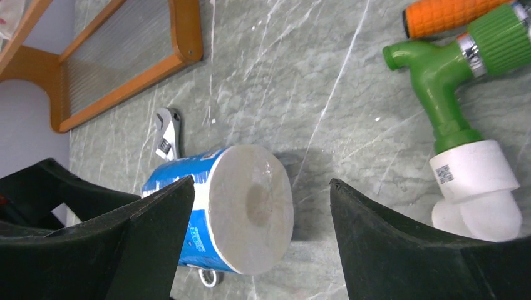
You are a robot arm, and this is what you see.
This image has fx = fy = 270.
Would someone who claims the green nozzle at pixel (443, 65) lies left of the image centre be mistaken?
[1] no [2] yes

2

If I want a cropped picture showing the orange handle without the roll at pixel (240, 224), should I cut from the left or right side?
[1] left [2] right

1

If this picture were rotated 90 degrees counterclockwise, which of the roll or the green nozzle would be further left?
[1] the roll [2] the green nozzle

2

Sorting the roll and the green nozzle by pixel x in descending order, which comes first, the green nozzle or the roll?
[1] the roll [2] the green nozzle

2

